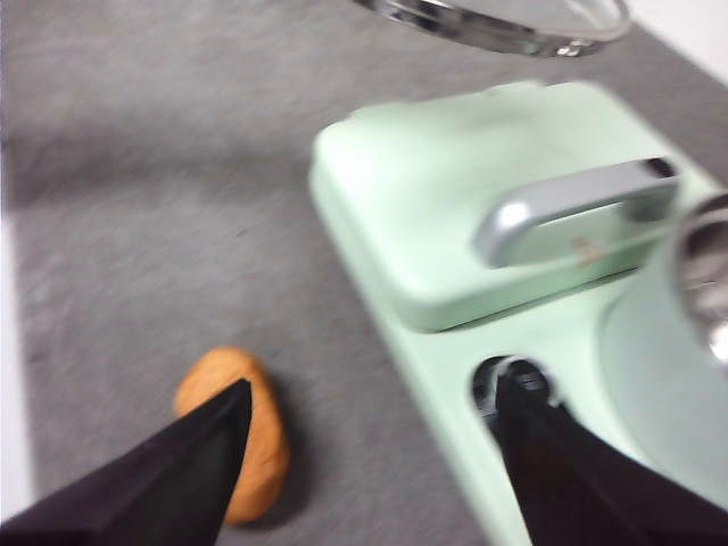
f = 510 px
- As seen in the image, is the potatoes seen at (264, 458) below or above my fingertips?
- below
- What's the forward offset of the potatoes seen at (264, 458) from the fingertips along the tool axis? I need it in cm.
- 10.9 cm
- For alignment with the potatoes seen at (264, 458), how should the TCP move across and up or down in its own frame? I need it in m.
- left by 0.057 m / down by 0.115 m
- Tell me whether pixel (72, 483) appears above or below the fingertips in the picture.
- below
